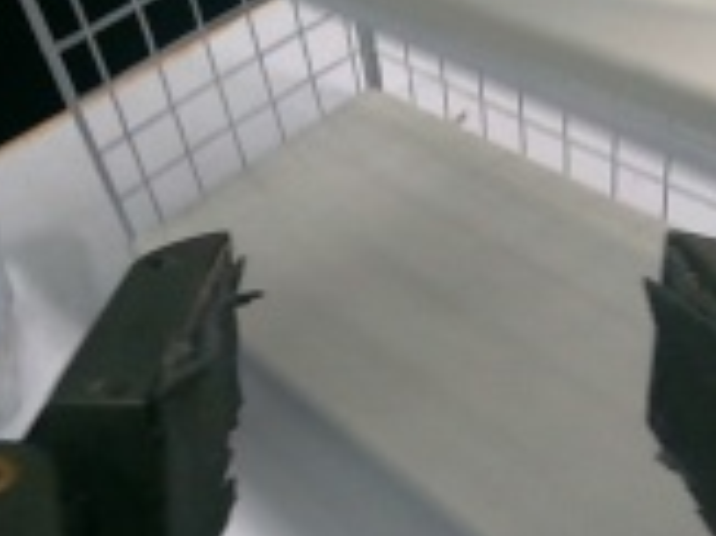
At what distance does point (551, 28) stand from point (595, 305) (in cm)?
22.2

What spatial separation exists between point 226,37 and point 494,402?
336 mm

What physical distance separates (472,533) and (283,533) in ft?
0.225

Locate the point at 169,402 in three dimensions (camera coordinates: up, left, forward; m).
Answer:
(-0.008, 0.012, 0.061)

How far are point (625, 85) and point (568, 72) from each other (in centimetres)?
1.1

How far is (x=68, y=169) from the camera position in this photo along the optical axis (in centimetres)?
51.8

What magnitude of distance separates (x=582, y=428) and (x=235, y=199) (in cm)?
20.2

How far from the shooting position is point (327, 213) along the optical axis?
428mm

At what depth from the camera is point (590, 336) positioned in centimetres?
35.0

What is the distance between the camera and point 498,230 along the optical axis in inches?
15.70

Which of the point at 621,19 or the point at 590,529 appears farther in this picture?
the point at 590,529

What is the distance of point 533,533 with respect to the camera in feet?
0.978

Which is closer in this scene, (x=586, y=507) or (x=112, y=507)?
(x=112, y=507)

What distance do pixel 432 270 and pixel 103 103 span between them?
0.265 m

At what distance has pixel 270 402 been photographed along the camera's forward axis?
1.227ft

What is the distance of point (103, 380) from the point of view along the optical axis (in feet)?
0.203

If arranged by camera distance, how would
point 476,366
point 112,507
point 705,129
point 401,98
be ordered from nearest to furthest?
point 112,507 → point 705,129 → point 476,366 → point 401,98

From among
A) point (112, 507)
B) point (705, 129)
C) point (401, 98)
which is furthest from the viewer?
point (401, 98)

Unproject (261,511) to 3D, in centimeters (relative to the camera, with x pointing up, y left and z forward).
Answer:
(-8.6, 3.4, 33.9)

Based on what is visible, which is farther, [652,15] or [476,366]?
[476,366]

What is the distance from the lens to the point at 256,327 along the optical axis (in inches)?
15.14

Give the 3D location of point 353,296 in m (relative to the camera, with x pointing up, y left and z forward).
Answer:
(-0.011, 0.002, 0.387)

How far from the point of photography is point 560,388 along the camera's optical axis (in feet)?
1.101
